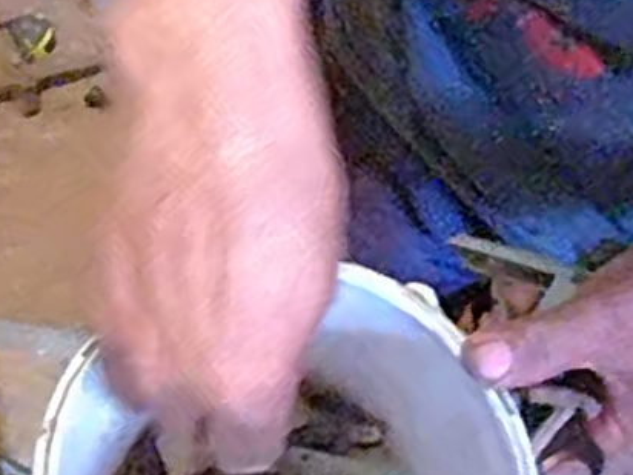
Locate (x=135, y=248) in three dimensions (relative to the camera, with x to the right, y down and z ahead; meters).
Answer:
(-0.054, 0.003, 0.284)

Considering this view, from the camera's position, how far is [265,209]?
11.00 inches

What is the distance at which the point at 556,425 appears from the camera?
0.424 m

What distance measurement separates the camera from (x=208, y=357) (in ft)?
0.924

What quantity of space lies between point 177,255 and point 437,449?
0.208 metres

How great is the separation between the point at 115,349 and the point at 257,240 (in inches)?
2.44

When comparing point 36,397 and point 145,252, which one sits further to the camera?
point 36,397

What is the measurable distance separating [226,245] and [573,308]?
0.542 feet

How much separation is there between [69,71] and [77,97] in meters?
0.054

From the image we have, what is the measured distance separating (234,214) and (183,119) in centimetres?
3.1

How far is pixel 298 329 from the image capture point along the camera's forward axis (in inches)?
11.31

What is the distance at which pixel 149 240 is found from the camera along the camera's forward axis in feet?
0.928

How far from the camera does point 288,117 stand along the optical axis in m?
0.282

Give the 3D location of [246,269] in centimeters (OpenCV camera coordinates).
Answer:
(-2.0, 0.9, 28.0)

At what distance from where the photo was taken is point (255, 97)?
0.277 metres

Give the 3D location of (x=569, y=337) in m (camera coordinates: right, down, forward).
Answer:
(0.094, 0.038, 0.382)

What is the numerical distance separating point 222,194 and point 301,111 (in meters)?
0.034

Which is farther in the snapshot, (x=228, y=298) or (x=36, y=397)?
(x=36, y=397)

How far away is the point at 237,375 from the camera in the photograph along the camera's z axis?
283 millimetres

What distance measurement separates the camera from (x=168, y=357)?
11.19 inches
